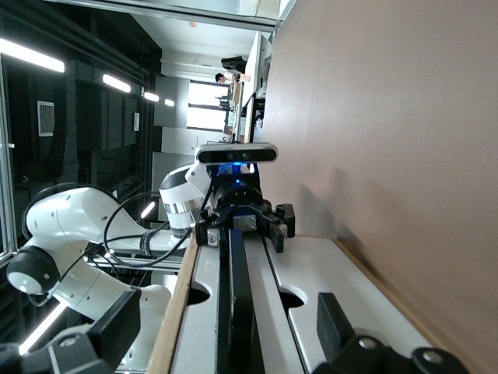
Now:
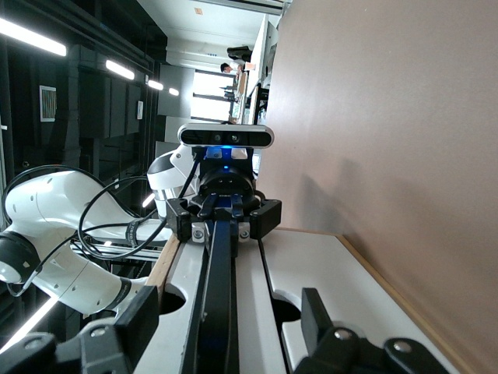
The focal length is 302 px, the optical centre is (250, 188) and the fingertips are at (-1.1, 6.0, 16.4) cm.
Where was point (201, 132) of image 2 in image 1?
[216, 153]
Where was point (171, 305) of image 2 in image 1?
[197, 298]
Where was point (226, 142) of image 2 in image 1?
[236, 160]
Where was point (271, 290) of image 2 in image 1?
[278, 284]
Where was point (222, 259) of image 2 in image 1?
[240, 259]
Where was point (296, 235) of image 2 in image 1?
[296, 239]
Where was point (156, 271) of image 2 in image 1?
[182, 272]
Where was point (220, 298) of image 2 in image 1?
[243, 288]
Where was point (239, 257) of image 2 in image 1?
[249, 258]
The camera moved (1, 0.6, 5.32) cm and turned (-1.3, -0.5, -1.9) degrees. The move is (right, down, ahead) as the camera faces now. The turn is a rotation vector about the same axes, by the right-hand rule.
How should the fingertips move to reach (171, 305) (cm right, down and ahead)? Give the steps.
In image 1: (197, 298)
Lens distortion: small
With the camera's turn undone = (197, 298) rotated by (1.3, 0.5, 1.9) degrees = (197, 288)
Shift in x = 197 − 171 = 26 px
Pixels from centre = 197 − 250 = -53 px
Depth = (focal length × move right − pixels from centre × move ahead) / shift = (302 × 1 − (-53) × 5.32) / 26 = (302 − (-281.96)) / 26 = 583.96 / 26 = 22.5 cm
Right of the camera = (x − centre x) × depth / focal length = (171 − 250) × 22.5 / 302 = -5.9 cm
Down from the camera = (y − centre y) × depth / focal length = (305 − 188) × 22.5 / 302 = 8.7 cm
Offset = (right, down, depth) − fingertips = (-5.9, 8.7, 22.5) − (-1.1, 6.0, 16.4) = (-4.8, 2.7, 6.1) cm
Would the fingertips close on that exact spot? no
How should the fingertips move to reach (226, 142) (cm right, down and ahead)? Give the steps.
In image 1: (236, 160)
Lens distortion: small, but the parallax is too slight for a reliable depth
Depth ≈ 34.7 cm
Right of the camera ≈ -2.9 cm
Down from the camera ≈ -5.2 cm
Offset = (right, down, depth) − fingertips = (-2.9, -5.2, 34.7) − (-1.1, 6.0, 16.4) = (-1.8, -11.2, 18.3) cm
Would the fingertips close on that exact spot? no
